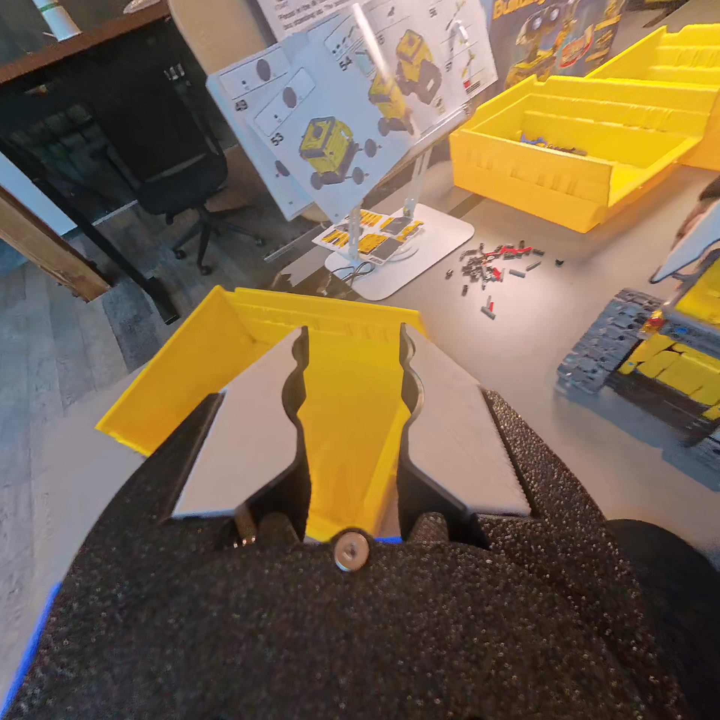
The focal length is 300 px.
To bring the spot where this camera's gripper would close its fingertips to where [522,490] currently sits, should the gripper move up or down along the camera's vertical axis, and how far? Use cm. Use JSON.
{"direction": "down", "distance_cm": 4.3}

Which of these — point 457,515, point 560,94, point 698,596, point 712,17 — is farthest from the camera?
point 712,17

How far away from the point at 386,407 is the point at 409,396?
26.1 centimetres

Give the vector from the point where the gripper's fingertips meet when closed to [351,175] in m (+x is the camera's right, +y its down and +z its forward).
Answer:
(-0.010, -0.185, 0.174)

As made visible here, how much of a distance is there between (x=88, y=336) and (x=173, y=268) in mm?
654

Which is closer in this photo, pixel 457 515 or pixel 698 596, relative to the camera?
pixel 457 515

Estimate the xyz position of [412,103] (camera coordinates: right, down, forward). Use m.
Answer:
(0.062, -0.305, 0.359)

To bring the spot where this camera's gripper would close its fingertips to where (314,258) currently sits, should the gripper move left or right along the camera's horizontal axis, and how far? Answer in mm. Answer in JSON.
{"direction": "left", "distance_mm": 86}

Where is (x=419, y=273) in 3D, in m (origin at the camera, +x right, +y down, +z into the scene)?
(0.096, -0.138, 0.483)

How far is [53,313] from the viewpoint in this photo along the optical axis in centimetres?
207.4

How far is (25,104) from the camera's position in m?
1.022

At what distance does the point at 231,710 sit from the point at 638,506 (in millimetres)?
347

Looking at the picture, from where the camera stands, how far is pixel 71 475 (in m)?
1.217

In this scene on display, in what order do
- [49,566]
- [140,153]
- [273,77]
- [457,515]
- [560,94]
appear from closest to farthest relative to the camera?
[457,515] < [273,77] < [560,94] < [49,566] < [140,153]

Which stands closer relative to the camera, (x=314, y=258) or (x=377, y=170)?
(x=377, y=170)

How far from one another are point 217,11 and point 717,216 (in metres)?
0.434

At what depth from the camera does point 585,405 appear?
1.032 feet

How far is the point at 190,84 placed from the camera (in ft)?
5.513

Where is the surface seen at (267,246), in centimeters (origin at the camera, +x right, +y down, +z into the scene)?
(-59.5, -72.8, 194.5)

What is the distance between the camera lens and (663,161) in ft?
1.380

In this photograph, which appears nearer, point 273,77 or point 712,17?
point 273,77

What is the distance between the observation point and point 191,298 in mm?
1806

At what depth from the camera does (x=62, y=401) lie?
1.528 m

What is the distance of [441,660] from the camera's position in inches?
1.61

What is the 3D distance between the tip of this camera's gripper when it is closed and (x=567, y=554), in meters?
0.116

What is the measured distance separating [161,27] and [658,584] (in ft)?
6.277

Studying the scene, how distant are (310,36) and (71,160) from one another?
3571mm
